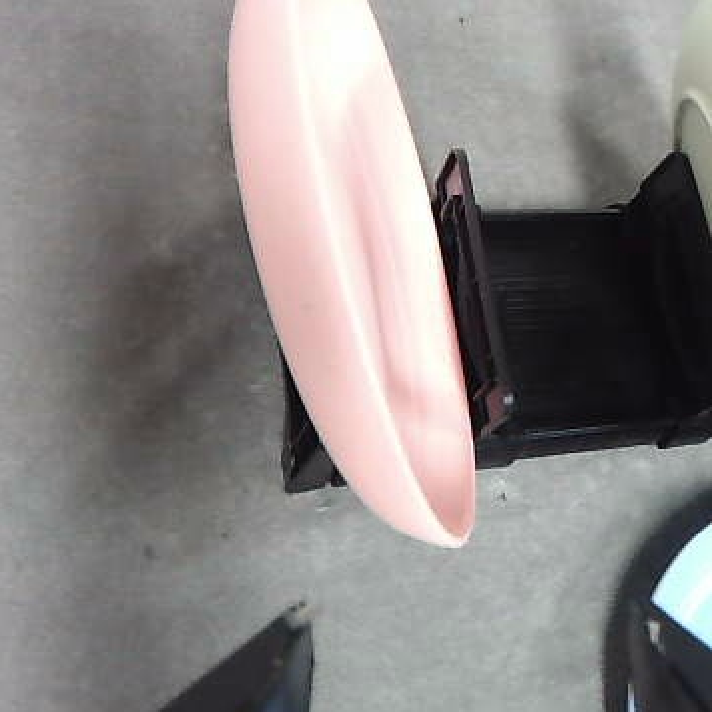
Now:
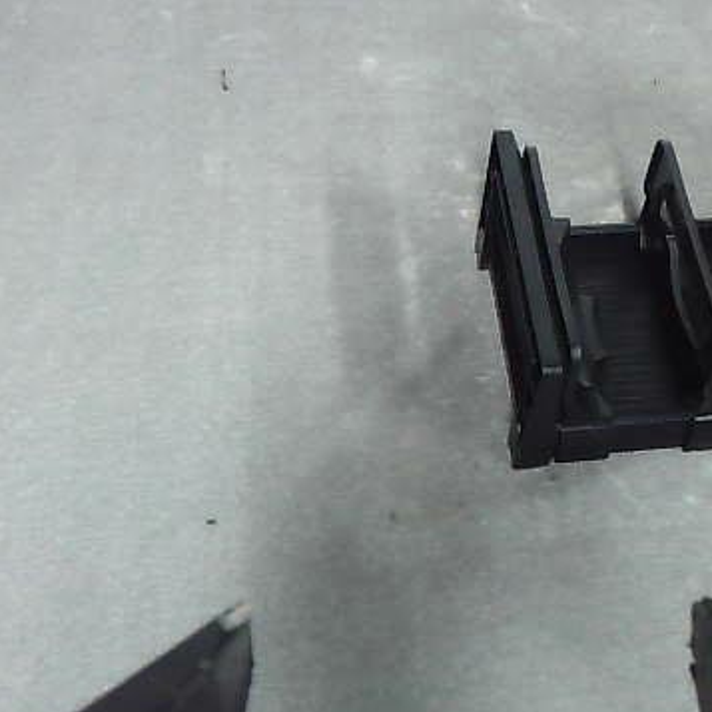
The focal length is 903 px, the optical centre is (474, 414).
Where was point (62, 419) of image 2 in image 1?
out of view
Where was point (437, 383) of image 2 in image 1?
[202, 392]
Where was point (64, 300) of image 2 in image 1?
out of view
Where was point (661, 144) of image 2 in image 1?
[454, 153]
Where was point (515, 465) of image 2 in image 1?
[288, 488]
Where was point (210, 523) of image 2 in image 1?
out of view
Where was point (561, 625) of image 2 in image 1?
[329, 663]
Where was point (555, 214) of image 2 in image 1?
hidden
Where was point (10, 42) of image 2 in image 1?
out of view
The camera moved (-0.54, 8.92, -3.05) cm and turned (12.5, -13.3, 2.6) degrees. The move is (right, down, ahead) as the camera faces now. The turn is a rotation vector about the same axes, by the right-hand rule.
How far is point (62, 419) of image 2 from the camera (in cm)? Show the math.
Match in image 1: out of view, so can't triangulate
Depth by eye ≈ 38.2 cm
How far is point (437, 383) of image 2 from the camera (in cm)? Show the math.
Match in image 1: (202, 392)
Lens distortion: small
Without the rotation = (202, 392) rotated by (-12.5, 13.3, -2.6) degrees = (421, 596)
Disparity in y = 596 - 383 = 213 px
Pixels from centre = 596 - 414 = 182 px
Depth = (focal length × move down - pixels from centre × move ahead) / disparity = (903 × 8.92 - 182 × (-3.05)) / 213 = (8054.76 - (-555.1)) / 213 = 8609.86 / 213 = 40.4 cm
